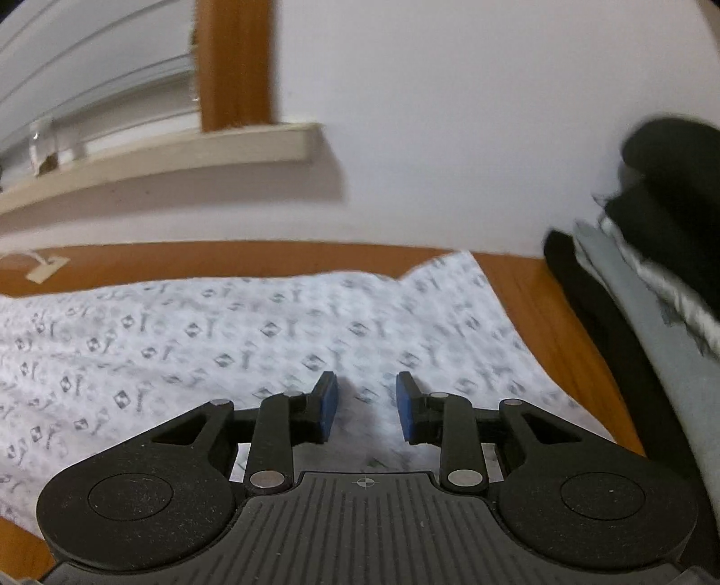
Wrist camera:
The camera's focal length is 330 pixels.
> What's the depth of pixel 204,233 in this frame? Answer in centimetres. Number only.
31.5
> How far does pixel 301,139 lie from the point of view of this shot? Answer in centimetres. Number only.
22.9
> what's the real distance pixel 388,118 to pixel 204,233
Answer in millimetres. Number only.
214
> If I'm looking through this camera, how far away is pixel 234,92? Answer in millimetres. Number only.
226
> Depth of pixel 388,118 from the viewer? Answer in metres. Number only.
0.249
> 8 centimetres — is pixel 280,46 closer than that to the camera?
No.
